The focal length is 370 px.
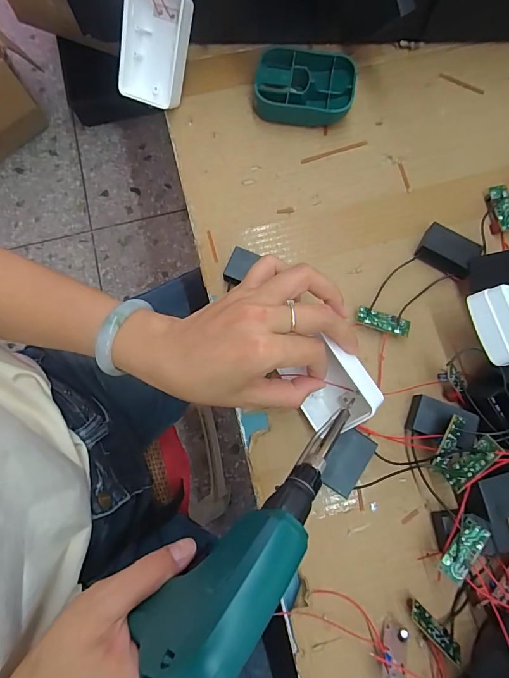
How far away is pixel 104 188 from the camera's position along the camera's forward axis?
121.1cm

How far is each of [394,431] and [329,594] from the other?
0.133 metres

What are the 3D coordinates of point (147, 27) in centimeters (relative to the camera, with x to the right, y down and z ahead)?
(-9.8, -28.6, 34.3)

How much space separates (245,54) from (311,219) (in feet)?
0.646

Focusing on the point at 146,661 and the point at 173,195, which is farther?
the point at 173,195

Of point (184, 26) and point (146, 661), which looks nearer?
point (146, 661)

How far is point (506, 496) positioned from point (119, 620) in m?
0.267

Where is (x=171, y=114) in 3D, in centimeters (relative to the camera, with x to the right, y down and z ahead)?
(-8.2, -22.2, 36.9)

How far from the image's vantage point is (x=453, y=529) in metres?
0.270

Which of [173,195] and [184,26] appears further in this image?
[173,195]

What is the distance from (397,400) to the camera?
31.3 centimetres

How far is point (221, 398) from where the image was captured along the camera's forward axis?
0.826 feet

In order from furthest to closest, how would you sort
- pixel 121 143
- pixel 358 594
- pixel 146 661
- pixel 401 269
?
pixel 121 143 → pixel 401 269 → pixel 358 594 → pixel 146 661

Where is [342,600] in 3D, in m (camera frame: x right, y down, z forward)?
(0.066, 0.196, 0.280)

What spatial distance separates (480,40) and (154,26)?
33.3 centimetres

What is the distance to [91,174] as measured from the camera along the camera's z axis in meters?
1.216

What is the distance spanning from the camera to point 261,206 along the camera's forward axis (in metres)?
0.349

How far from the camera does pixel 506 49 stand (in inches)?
15.44

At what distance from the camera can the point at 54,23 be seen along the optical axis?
1.151 meters

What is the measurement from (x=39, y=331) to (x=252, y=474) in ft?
0.669

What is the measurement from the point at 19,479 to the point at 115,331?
0.117 metres

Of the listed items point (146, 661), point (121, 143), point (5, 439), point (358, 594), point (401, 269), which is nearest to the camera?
point (146, 661)

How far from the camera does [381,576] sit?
0.283m
